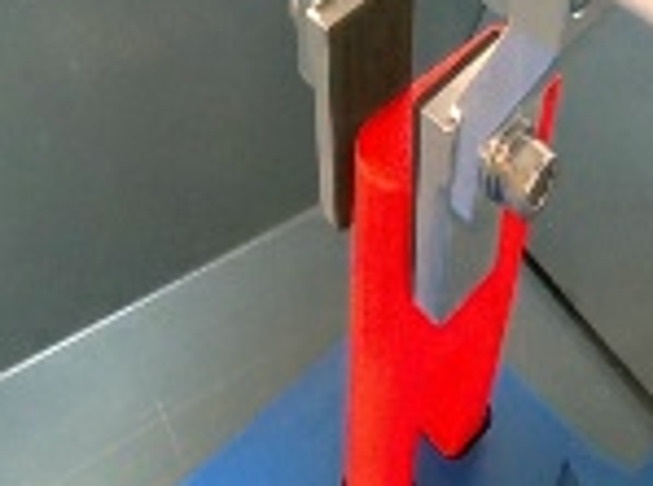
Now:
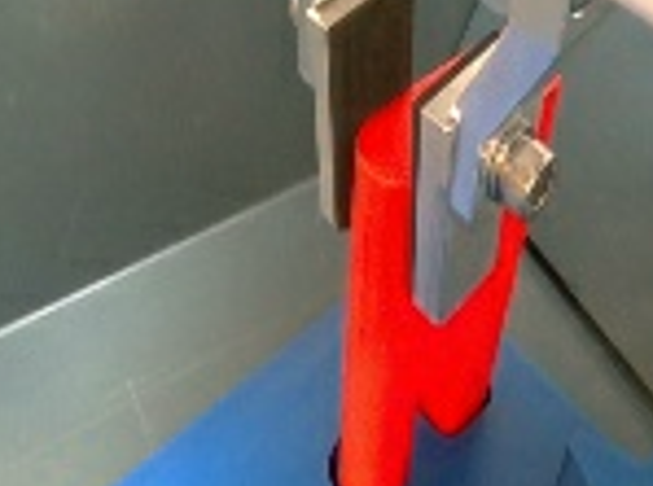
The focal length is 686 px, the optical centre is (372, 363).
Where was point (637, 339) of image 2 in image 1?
[630, 348]
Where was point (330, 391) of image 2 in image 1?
[340, 419]
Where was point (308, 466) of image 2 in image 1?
out of view
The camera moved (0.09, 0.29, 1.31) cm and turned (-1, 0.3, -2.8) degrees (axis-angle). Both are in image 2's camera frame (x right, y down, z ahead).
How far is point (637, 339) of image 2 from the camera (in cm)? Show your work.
Same point in image 1: (630, 348)
Lens distortion: small
Corrected for the turn = (630, 348) rotated by (1, -0.3, 2.8) degrees = (627, 349)
Shift in x = 627 - 637 = -10 px
Pixels from centre = 627 - 372 = 255 px
Depth = (focal length * move right - pixels from centre * move ahead) / shift = (686 * 0.09 - 255 * 1.31) / (-10) = (61.74 - 334.05) / (-10) = -272.31 / (-10) = 27.2 cm
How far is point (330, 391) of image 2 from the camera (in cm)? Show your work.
Same point in image 1: (340, 419)
Lens distortion: small, but non-square pixels can throw off triangulation
Estimated depth: about 21.3 cm
